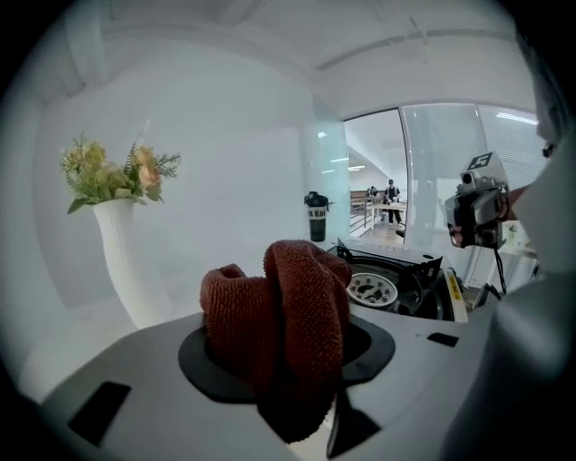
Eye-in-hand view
Along the viewing direction, how far away is the burner seen at 371,289?
A: 16 cm
B: 7 cm
C: 35 cm
=> A: 16 cm
What's the camera's distance to the surface at 274,143?
A: 51 cm
B: 103 cm
=> B: 103 cm
What's the distance from my viewpoint to the surface at 373,213?
A: 679 cm
B: 313 cm
=> B: 313 cm
camera to the surface at 411,195 distance pls
A: 566 cm
B: 226 cm
C: 143 cm
D: 358 cm
=> C: 143 cm
Say the depth of the surface at 375,289.
A: 16 cm
B: 8 cm
C: 33 cm
=> A: 16 cm
